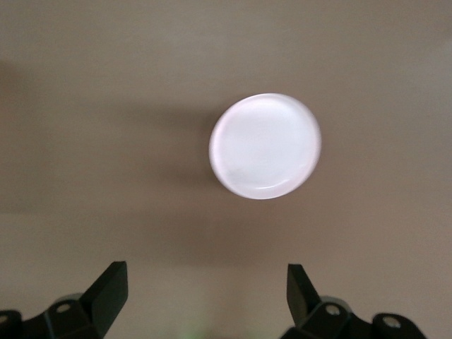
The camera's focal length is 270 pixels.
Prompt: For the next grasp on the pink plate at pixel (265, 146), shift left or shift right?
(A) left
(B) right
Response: B

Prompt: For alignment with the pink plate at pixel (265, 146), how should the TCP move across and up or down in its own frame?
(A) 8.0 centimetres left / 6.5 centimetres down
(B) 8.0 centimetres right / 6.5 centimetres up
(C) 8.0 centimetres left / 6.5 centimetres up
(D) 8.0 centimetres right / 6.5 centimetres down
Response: B

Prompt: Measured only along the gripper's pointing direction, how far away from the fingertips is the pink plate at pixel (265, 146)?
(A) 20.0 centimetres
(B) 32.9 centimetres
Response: B

